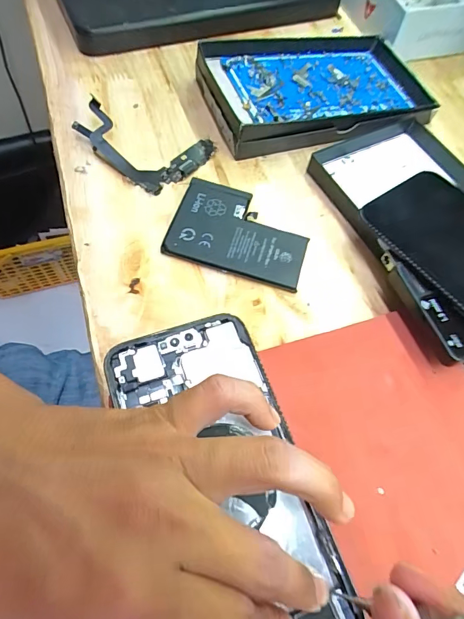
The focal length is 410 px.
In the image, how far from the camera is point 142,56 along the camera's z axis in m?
0.346

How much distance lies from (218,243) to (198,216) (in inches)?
1.02

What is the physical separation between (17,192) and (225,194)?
2.487ft

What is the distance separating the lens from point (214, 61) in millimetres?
322

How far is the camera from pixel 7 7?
639mm

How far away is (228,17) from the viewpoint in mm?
347

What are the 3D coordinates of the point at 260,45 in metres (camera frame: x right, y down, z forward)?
(0.023, -0.210, 0.324)

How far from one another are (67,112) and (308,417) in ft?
0.904

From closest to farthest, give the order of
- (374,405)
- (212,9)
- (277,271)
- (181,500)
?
1. (181,500)
2. (374,405)
3. (277,271)
4. (212,9)

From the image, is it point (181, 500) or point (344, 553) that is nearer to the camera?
point (181, 500)

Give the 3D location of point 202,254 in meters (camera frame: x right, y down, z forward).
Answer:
(-0.019, -0.035, 0.260)

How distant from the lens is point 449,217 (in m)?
0.247

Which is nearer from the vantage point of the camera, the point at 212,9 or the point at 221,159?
the point at 221,159

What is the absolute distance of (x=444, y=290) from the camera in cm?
22.9

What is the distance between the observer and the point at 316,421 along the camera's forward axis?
21.5cm

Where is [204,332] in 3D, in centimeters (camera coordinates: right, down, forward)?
(-1.5, 1.3, 22.3)

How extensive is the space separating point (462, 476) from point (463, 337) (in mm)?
71

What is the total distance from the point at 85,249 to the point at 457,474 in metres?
0.245

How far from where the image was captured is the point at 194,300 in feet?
0.823

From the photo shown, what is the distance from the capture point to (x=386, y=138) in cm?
31.5

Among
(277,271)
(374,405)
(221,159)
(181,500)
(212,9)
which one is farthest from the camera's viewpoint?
(212,9)

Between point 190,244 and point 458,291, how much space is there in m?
0.160

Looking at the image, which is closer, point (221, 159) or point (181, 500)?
point (181, 500)
